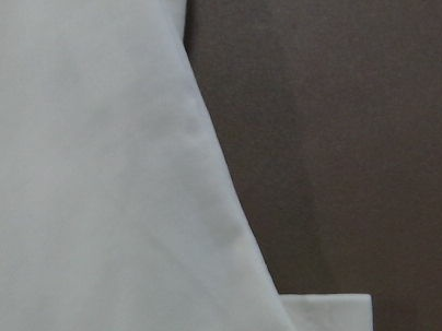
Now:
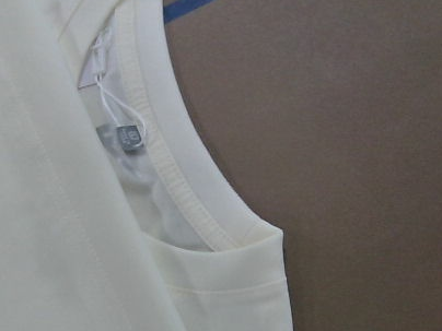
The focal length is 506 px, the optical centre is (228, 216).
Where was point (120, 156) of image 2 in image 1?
out of view
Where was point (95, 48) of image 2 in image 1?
out of view
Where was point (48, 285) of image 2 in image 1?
out of view
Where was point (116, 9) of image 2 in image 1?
out of view
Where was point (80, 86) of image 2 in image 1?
out of view
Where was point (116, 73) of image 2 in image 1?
out of view
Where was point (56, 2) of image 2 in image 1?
out of view
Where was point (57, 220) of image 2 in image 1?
out of view
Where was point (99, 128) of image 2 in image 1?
out of view
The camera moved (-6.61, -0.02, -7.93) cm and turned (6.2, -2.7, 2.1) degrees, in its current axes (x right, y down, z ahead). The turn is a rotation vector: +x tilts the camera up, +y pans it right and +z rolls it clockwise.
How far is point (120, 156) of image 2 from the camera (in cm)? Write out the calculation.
Match in image 1: out of view, so can't triangulate
Depth: about 27.1 cm
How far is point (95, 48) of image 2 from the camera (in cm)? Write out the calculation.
Match in image 1: out of view, so can't triangulate
Depth: about 28.4 cm
